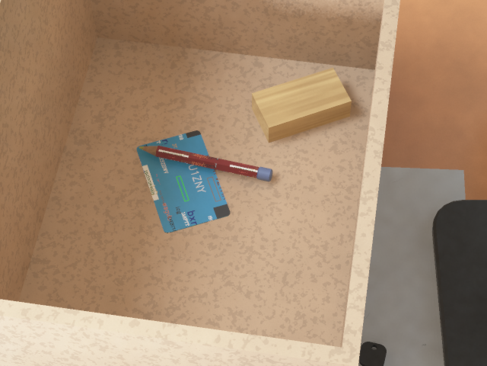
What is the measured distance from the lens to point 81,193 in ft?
2.972

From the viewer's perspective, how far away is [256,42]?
3.164 ft

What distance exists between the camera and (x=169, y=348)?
0.606 m

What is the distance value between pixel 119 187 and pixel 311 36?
0.202m

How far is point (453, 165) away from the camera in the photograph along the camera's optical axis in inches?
36.24

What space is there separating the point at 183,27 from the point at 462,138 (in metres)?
0.249

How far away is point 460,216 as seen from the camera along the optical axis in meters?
0.881

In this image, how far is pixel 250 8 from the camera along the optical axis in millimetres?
930

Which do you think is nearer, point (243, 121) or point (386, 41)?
point (386, 41)

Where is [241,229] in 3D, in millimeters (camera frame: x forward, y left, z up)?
(886, 1, -36)

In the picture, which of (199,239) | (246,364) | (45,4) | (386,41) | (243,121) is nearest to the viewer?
(246,364)

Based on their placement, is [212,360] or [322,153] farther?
[322,153]

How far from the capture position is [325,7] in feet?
3.001

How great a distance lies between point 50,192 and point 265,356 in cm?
36.0

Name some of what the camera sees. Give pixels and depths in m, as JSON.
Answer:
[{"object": "block", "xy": [300, 104], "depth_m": 0.925}, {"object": "card", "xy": [183, 185], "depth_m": 0.908}]

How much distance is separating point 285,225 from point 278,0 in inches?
7.13

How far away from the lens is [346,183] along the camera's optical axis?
2.978ft

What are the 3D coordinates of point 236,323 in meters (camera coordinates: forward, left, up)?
(0.842, 0.005, -0.103)
